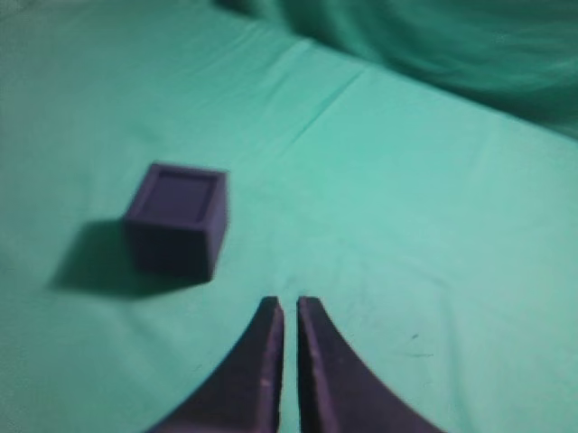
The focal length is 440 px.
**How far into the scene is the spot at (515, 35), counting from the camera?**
25.6 in.

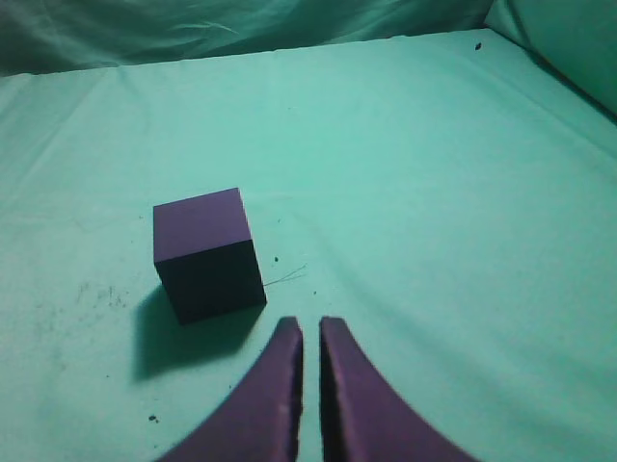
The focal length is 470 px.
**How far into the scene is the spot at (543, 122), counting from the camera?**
17.0 in.

